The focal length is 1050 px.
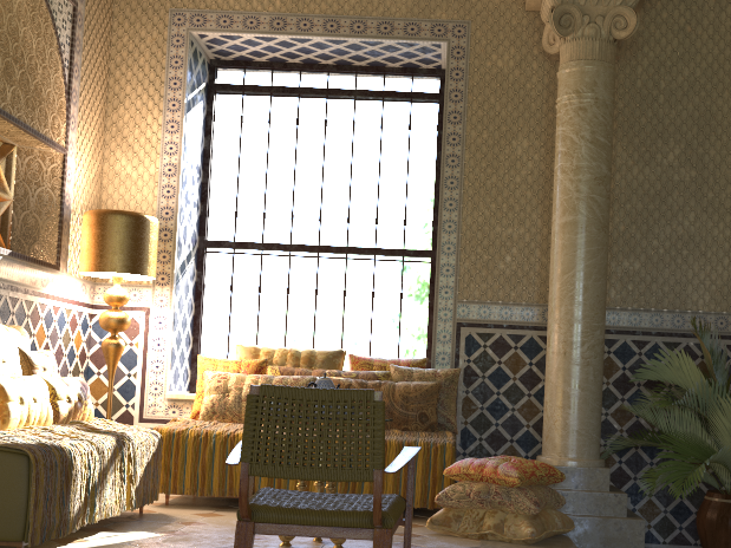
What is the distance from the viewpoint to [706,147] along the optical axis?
11.1 metres

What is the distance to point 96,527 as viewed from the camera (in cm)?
828

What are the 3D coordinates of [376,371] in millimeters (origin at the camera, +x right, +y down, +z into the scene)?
(112, 1003, 10719)

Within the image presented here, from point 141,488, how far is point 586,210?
491cm

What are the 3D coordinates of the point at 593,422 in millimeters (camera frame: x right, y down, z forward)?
(2222, 1444, 10023)

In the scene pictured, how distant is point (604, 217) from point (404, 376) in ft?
8.38

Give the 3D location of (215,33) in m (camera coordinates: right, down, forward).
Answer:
(-1.62, -2.61, 11.70)

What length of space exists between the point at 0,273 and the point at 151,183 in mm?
2712

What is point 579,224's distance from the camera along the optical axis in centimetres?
1019

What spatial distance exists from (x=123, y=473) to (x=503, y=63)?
6.00m

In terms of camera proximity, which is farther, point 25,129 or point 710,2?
point 710,2

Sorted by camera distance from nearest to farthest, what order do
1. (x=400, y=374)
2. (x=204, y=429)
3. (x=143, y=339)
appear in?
(x=204, y=429), (x=400, y=374), (x=143, y=339)

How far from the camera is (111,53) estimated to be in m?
11.7

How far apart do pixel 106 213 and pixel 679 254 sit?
5.89 meters

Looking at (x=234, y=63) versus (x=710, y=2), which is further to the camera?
(x=234, y=63)

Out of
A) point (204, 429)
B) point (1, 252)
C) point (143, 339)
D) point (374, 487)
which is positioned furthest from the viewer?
point (143, 339)

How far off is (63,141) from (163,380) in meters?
2.69

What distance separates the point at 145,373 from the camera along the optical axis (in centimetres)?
1131

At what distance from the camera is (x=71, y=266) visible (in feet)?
35.4

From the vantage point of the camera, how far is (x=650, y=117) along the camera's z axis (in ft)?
36.7

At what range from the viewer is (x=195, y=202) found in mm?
12195

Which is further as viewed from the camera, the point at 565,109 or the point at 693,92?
the point at 693,92

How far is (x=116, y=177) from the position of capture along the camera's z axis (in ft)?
38.0
